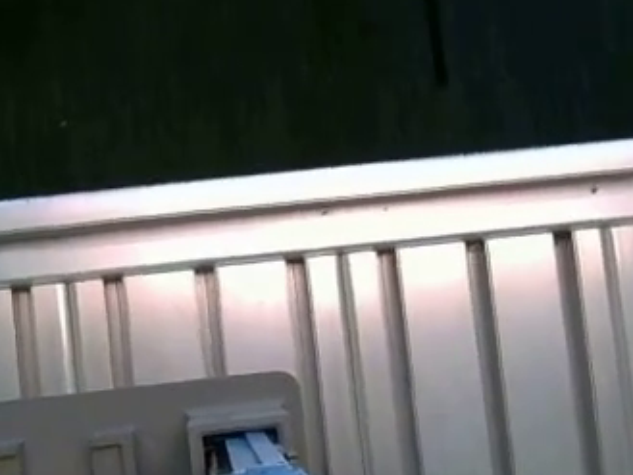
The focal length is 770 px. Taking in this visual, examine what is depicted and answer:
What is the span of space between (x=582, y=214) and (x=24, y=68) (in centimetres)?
96.8

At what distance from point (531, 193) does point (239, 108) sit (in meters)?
0.843

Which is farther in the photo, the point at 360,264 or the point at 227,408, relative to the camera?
the point at 360,264

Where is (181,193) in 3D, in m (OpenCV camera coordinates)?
(-0.058, -0.019, 0.329)

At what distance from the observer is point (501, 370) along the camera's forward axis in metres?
0.339

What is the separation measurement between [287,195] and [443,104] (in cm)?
90.9

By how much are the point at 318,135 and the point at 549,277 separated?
83.8 centimetres

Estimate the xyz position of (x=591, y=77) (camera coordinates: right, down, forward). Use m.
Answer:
(0.422, -0.244, 1.253)

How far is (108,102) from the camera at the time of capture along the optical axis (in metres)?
1.122

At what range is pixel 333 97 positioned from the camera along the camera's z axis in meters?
1.175

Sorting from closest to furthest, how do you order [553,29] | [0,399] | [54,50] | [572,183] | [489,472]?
[0,399], [489,472], [572,183], [54,50], [553,29]

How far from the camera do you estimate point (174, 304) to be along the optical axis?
12.69 inches

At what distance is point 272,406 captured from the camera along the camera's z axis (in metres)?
0.312

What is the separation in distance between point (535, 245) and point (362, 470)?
12.5cm

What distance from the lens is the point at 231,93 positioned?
115.2 cm

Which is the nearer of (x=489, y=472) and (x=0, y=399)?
(x=0, y=399)

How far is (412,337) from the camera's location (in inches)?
13.17

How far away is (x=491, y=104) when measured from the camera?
1.216 metres

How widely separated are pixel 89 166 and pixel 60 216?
2.690ft

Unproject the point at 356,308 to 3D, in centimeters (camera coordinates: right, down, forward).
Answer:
(1.7, 3.1, 33.4)

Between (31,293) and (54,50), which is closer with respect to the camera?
(31,293)

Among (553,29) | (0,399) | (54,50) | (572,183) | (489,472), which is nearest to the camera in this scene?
(0,399)

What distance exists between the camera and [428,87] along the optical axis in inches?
47.34
